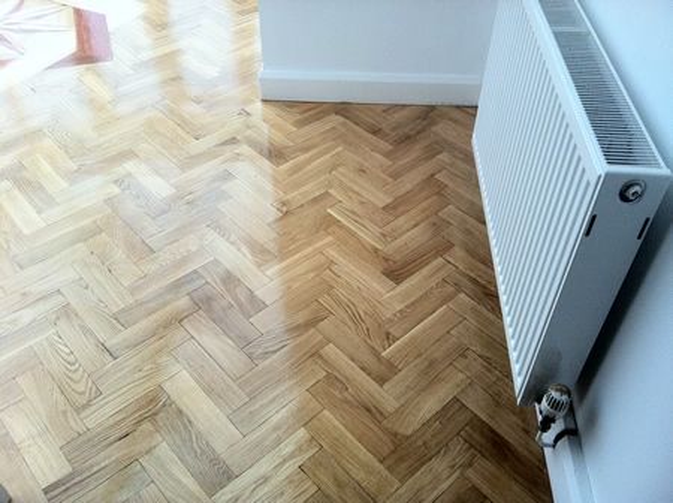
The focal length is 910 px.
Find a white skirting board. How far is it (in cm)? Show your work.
Position in the image: (370, 87)
Opposite edges: (260, 84), (479, 90)
Apparent size = sqrt((479 - 260)**2 + (90 - 84)**2) = 219 px
True size ~ 72.3 cm
Depth = focal length * true size / apparent size = 910 * 72.3 / 219 = 300.4 cm
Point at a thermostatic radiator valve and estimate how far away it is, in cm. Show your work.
Position in the image: (554, 413)
Opposite edges: (546, 446), (558, 385)
Apparent size = sqrt((558 - 546)**2 + (446 - 385)**2) = 62 px
True size ~ 12.9 cm
Depth = focal length * true size / apparent size = 910 * 12.9 / 62 = 189.3 cm
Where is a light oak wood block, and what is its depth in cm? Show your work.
Position in the image: (201, 410)
Opposite edges: (171, 377), (231, 443)
Apparent size = sqrt((231 - 171)**2 + (443 - 377)**2) = 89 px
True size ~ 20.7 cm
Depth = focal length * true size / apparent size = 910 * 20.7 / 89 = 211.7 cm
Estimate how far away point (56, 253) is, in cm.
247.9
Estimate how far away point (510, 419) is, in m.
2.107
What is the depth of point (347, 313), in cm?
232.5
